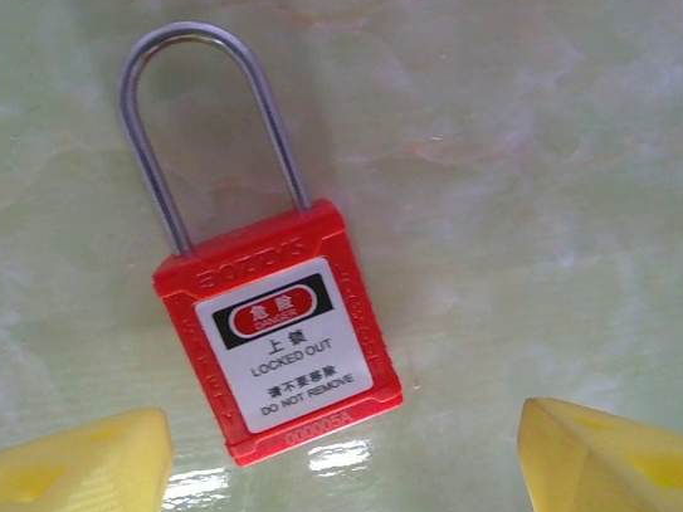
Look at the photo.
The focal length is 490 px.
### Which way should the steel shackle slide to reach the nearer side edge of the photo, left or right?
left

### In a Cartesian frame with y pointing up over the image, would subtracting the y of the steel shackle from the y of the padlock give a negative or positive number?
negative

